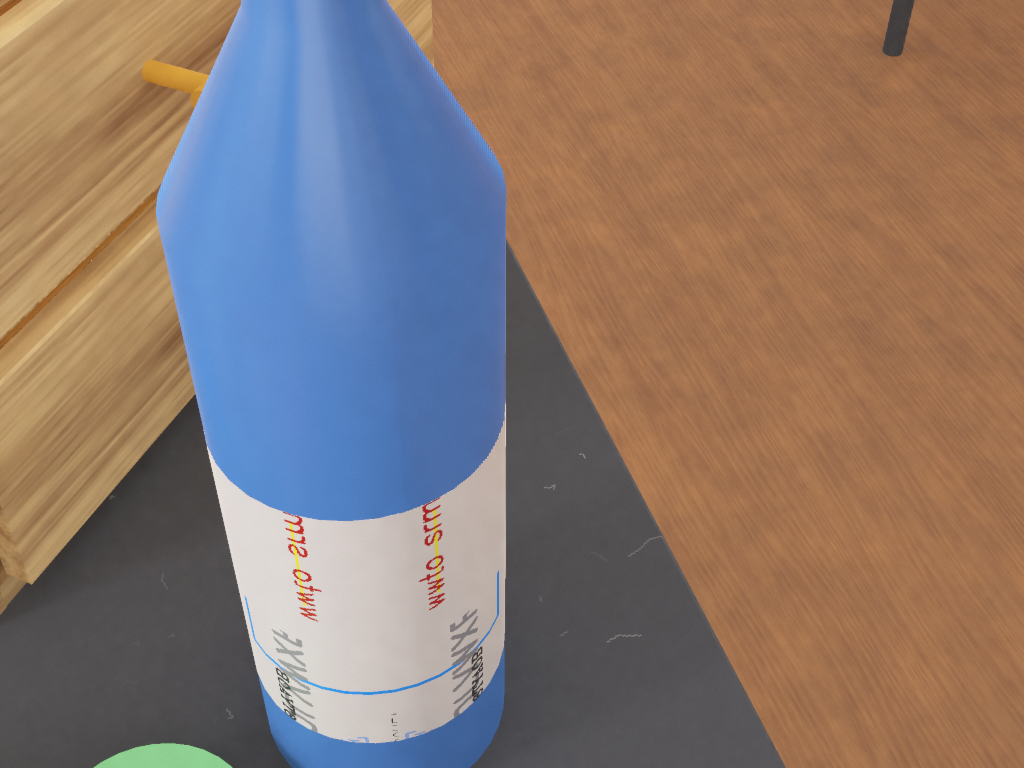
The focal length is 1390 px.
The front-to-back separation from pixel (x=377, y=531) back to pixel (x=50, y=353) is 12 cm.
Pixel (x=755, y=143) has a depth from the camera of 180 cm.
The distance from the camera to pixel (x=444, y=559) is 40 cm.
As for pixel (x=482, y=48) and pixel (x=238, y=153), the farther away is pixel (x=482, y=48).
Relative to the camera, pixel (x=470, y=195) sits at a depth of 33 cm.
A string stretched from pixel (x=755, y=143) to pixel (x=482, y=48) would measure 42 cm.
